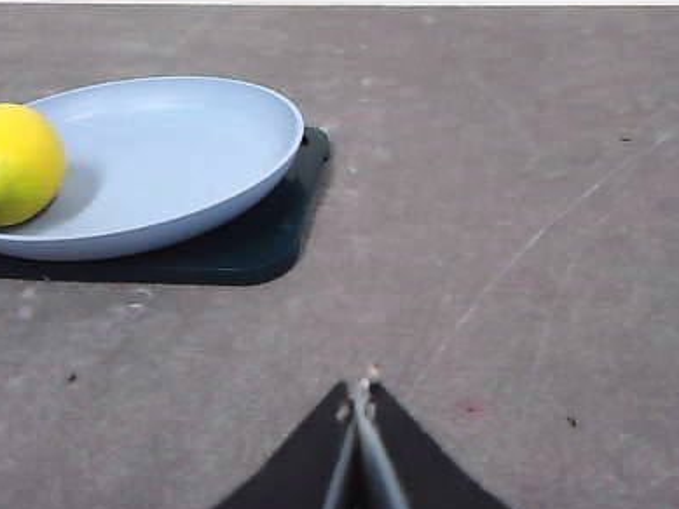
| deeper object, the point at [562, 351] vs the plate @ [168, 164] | The plate @ [168, 164] |
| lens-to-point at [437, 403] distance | 30.2 cm |
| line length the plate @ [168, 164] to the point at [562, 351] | 24.6 cm |
